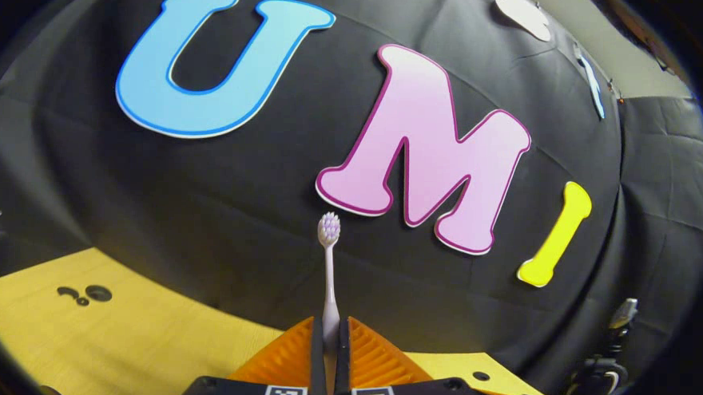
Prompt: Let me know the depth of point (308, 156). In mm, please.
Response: 349

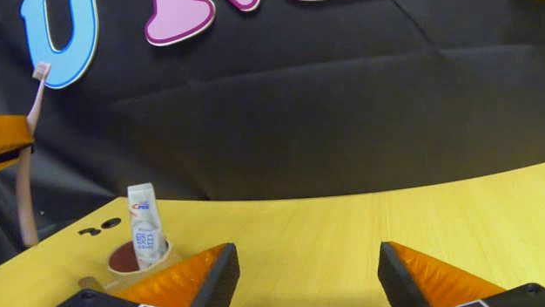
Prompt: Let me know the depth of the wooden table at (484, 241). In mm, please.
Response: 248

